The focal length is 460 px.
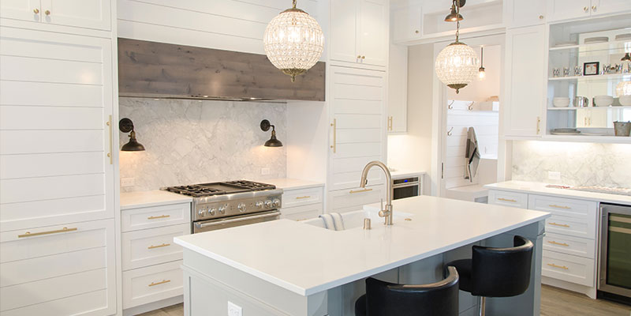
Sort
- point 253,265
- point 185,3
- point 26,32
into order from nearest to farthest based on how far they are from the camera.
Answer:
1. point 253,265
2. point 26,32
3. point 185,3

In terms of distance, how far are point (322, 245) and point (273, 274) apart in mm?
481

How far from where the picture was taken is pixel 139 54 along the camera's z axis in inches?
136

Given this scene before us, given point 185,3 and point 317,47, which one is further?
point 185,3

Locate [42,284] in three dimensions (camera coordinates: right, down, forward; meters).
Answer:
(-1.84, 0.86, 3.13)

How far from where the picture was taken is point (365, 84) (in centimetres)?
503

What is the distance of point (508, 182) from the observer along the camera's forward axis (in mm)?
4988

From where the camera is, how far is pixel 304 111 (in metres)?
4.91

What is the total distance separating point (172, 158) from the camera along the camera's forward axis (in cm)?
423

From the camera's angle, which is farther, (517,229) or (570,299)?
(570,299)

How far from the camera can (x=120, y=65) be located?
11.1ft

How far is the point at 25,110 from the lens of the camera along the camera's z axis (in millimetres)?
3016

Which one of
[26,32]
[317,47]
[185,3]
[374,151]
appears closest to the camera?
[317,47]

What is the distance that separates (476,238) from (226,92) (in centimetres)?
240

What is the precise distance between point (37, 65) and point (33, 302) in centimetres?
158

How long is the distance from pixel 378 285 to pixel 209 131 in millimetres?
2908

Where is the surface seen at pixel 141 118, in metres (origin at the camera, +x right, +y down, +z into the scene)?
(-1.51, -0.34, 4.01)

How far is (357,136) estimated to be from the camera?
16.3 feet

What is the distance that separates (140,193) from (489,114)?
564 centimetres

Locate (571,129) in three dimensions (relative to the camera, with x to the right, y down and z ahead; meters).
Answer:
(2.47, -0.27, 4.47)

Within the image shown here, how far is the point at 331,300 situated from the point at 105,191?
197 cm

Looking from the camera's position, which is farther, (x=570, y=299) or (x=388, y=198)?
(x=570, y=299)

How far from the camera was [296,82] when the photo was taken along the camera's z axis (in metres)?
4.43
